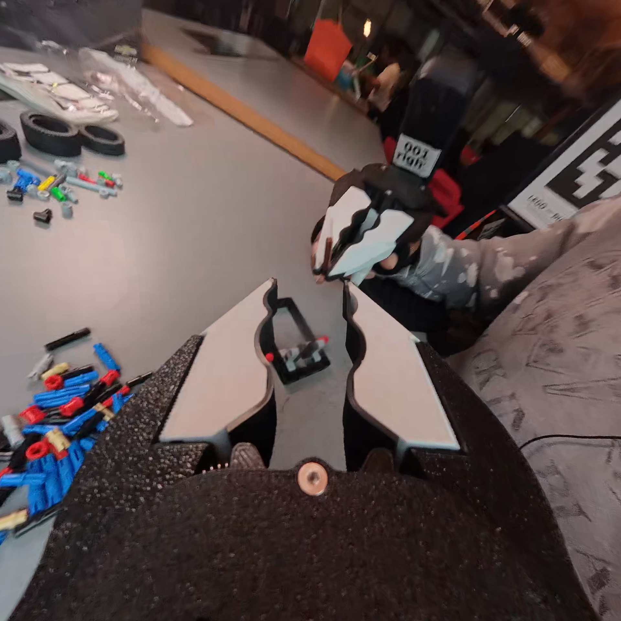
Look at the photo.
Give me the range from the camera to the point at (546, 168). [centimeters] It's 60.0 cm away.
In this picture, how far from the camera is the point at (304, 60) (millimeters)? It's roughly 2138 mm from the lens.
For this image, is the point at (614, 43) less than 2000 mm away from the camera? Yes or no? no
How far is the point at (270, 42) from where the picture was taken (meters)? The point at (270, 42) sits about 3.194 m away.
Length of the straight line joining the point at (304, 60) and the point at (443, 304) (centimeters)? Straight line: 268.1 cm.
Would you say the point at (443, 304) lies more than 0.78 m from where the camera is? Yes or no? no
